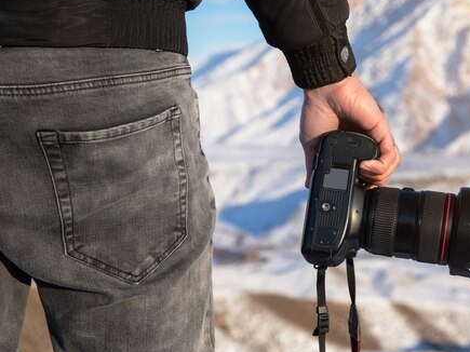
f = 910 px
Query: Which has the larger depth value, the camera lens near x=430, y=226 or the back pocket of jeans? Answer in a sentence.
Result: That's the camera lens.
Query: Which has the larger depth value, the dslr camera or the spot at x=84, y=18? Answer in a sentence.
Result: That's the dslr camera.
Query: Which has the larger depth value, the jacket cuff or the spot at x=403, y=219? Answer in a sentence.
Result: That's the spot at x=403, y=219.
